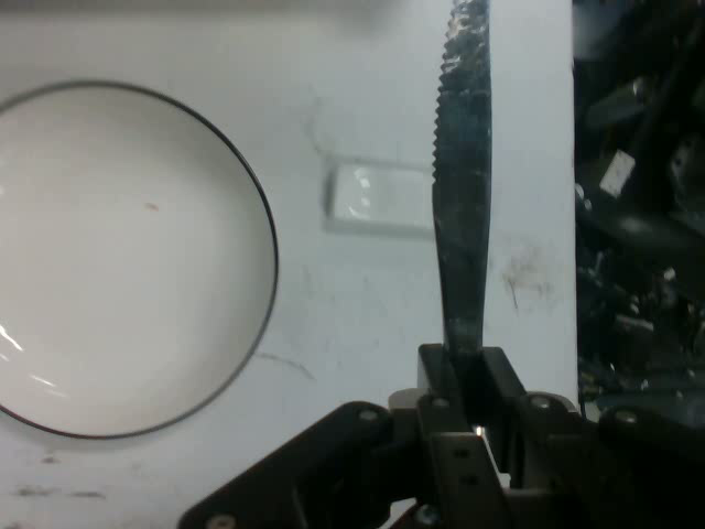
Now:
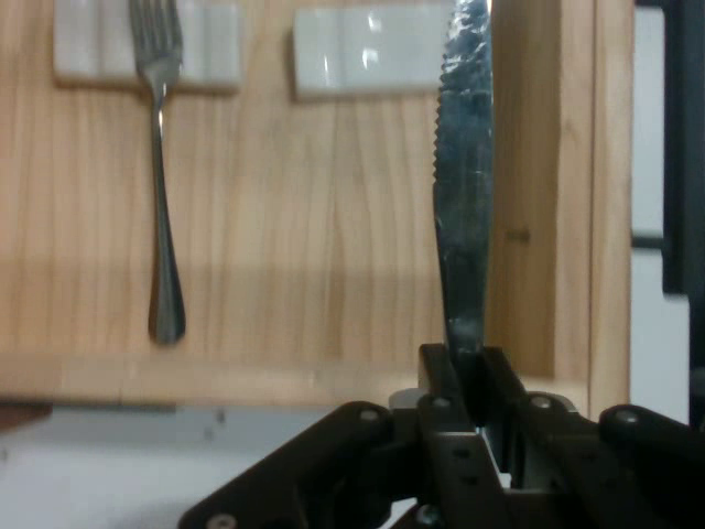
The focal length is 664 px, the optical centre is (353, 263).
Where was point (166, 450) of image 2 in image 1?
[32, 19]
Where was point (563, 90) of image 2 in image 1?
out of view
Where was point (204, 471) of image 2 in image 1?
[76, 40]
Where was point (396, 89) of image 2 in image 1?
out of view
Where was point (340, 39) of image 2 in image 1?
out of view
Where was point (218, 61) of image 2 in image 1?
out of view
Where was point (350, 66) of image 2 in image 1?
out of view
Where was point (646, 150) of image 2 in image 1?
out of view
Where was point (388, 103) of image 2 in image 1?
out of view
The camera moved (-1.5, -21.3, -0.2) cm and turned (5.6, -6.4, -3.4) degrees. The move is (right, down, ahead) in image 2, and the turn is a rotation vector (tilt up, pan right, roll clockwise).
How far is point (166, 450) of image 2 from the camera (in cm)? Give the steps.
Same point in image 1: (32, 19)
Lens distortion: small
Without the rotation = (32, 19) rotated by (-5.6, 6.4, 3.4) degrees = (139, 84)
Shift in y = 84 - 450 = -366 px
Pixels from centre = 84 - 263 = -179 px
Depth = (focal length × move down - pixels from centre × move ahead) / shift = (664 × (-21.3) - (-179) × (-0.2)) / (-366) = (-14143.2 - 35.8) / (-366) = -14179 / (-366) = 38.7 cm
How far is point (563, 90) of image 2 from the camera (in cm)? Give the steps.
Same point in image 1: out of view, so can't triangulate
Depth ≈ 30.9 cm
